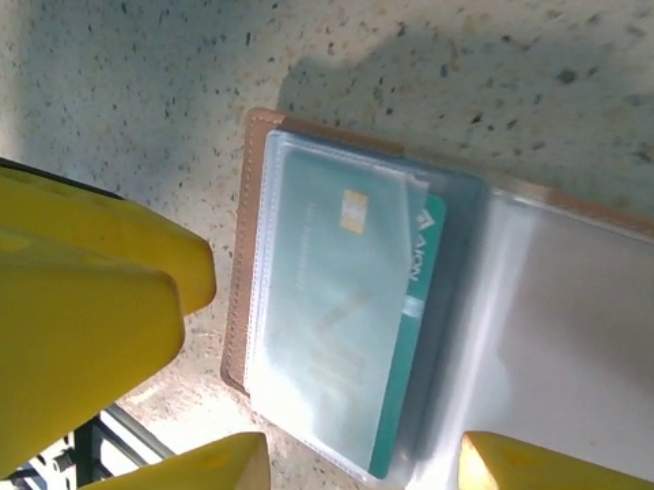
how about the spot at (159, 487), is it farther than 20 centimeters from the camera No
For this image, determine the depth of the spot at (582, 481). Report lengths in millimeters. 68 millimeters
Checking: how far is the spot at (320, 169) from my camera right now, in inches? 6 inches
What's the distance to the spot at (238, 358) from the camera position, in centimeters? 20 centimeters
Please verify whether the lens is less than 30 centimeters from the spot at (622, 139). Yes
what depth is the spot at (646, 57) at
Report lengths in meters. 0.11 meters
